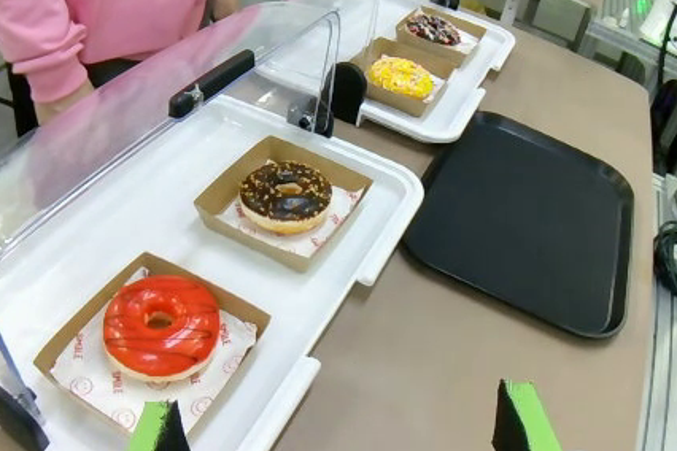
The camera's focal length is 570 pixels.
the red donut or the white tray at 140,204 farther away: The white tray.
the red donut breadth: 0.089 meters.
d(the black tray at 525,216, the red donut at 161,323): 0.425 meters.
